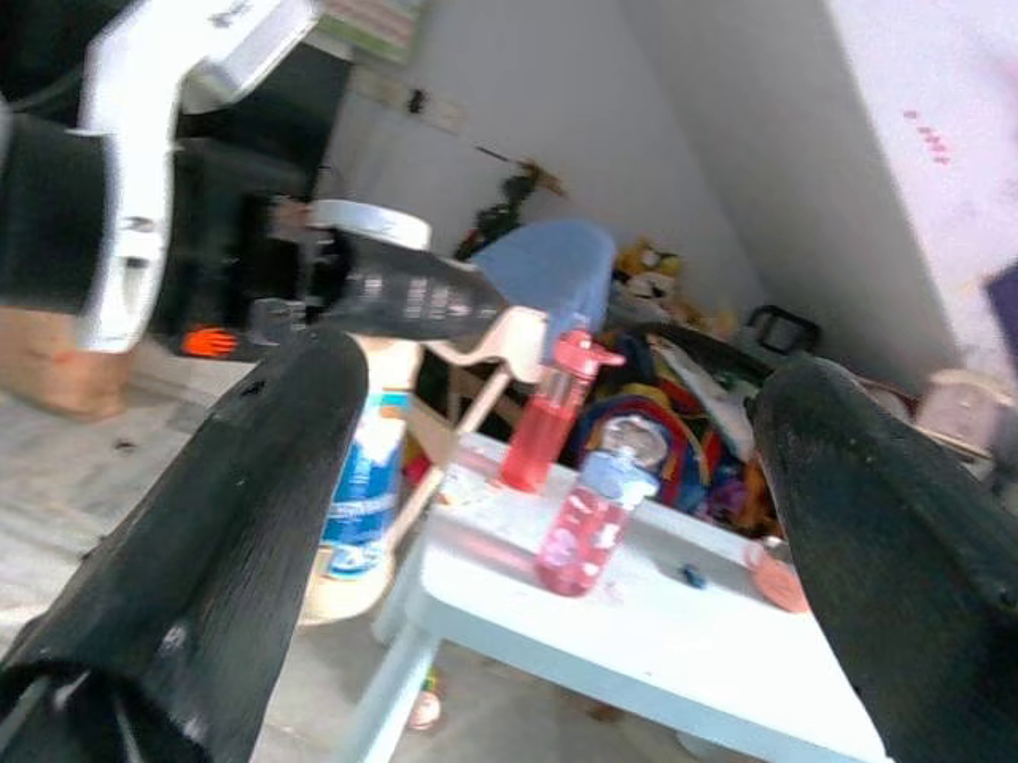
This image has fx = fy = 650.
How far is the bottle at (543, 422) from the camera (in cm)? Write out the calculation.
Physical size ~ 25.4 cm
Endpoints: (506, 482), (594, 344)
Size in pixels = sqrt((594 - 506)**2 + (482 - 344)**2) = 164 px
Distance from the camera = focal length * physical size / size in pixels = 650 * 25.4 / 164 = 100.7 cm
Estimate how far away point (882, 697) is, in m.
0.075
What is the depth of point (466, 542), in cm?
81.9
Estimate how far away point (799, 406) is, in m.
0.092
